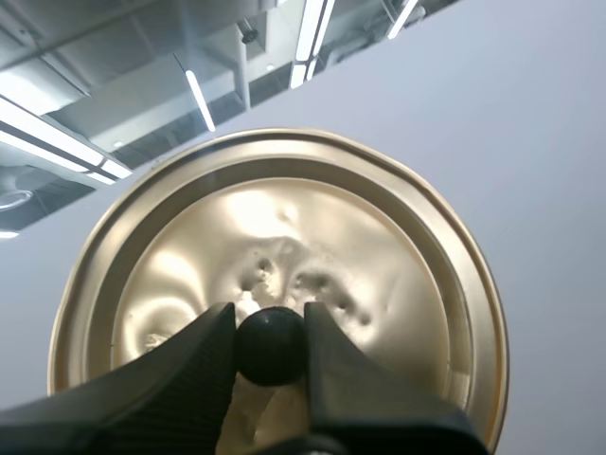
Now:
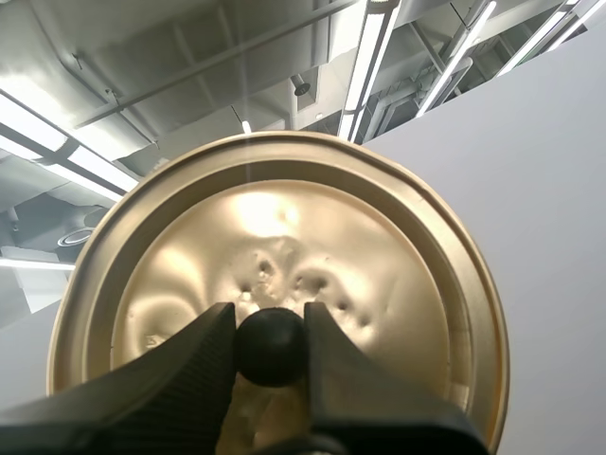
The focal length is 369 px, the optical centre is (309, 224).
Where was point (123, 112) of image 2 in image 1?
[46, 58]
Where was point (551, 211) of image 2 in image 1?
[490, 152]
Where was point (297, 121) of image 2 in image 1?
[247, 73]
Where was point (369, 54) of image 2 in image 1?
[319, 2]
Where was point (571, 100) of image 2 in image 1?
[512, 40]
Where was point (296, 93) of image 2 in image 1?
[244, 40]
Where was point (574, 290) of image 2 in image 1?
[507, 227]
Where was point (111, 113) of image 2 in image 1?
[30, 58]
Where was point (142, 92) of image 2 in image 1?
[66, 34]
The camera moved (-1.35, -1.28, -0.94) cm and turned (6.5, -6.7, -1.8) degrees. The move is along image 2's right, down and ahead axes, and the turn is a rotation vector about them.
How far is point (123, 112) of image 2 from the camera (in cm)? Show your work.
Match in image 1: (46, 58)
Lens distortion: small
Corrected for the turn = (46, 58) rotated by (-6.5, 6.7, 1.8) degrees = (119, 109)
Parallax in x = 119 - 123 = -4 px, too small to triangulate
Depth ≈ 173.5 cm
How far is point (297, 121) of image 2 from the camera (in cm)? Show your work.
Match in image 1: (247, 73)
Lens distortion: small
Corrected for the turn = (247, 73) rotated by (-6.5, 6.7, 1.8) degrees = (296, 120)
Parallax in x = 296 - 297 = -1 px, too small to triangulate
Depth ≈ 320.7 cm
